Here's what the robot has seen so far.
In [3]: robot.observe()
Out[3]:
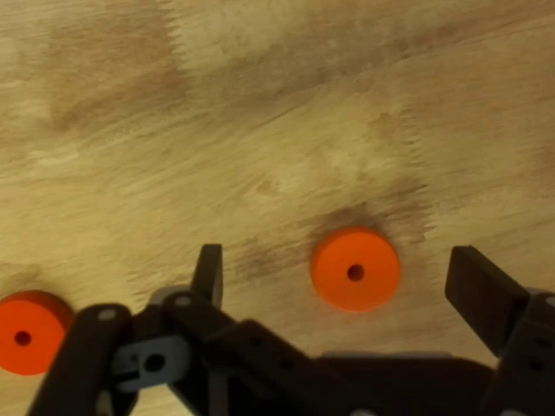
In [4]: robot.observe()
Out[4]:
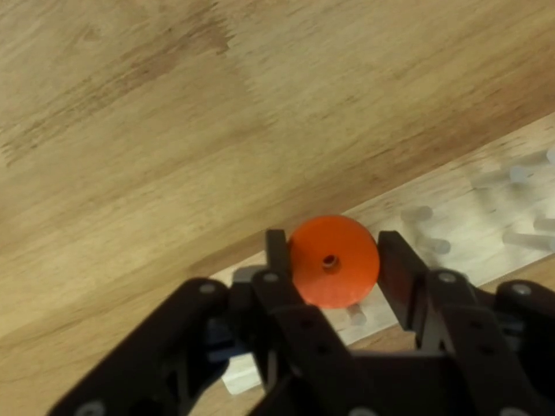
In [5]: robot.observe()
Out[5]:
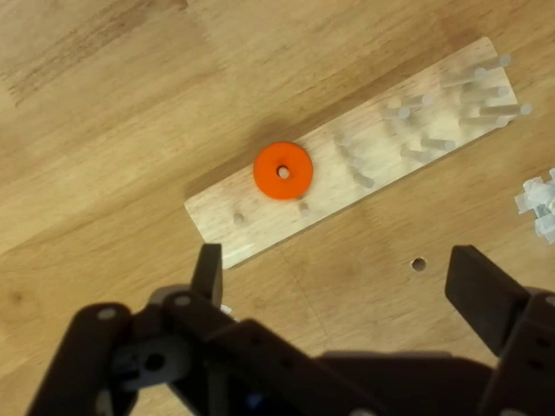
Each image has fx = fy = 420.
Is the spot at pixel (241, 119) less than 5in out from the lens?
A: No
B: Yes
A
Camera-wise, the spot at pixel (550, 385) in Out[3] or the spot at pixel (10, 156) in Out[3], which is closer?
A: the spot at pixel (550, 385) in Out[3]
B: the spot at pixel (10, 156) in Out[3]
A
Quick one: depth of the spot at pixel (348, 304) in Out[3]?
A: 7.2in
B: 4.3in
A
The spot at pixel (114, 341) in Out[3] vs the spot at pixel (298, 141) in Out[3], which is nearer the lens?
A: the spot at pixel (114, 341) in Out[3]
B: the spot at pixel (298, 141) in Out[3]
A
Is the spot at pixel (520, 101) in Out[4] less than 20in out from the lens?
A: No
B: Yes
B
